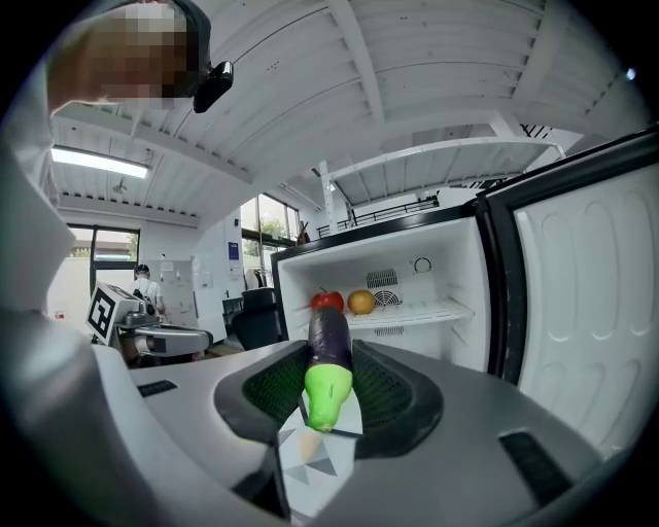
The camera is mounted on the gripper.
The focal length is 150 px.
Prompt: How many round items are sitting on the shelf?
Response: There are two round items on the shelf.

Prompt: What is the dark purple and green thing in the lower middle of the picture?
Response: It looks like an eggplant with a bright green end.

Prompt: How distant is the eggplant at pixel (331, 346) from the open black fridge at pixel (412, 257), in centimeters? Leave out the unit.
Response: 38.3

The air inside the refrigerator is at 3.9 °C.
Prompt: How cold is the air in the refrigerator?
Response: The air in the refrigerator is at 3.9 °C.

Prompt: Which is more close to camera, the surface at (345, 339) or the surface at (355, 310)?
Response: surface at (345, 339)

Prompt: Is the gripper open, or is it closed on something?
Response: It is closed around the item between its jaws.

